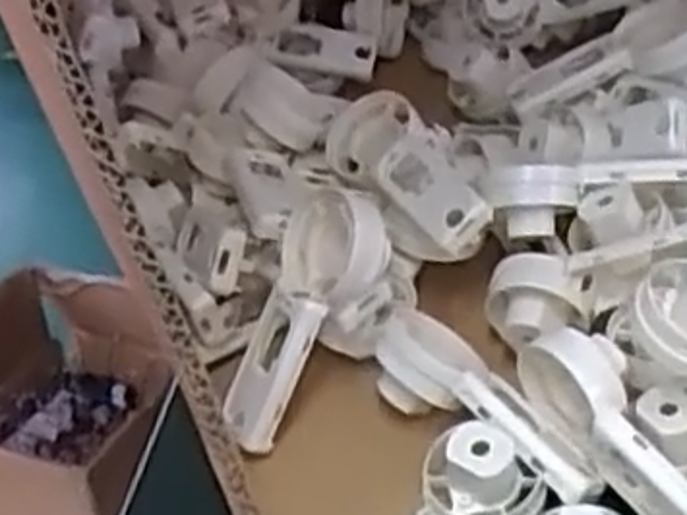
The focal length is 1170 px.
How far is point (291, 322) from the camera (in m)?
0.40
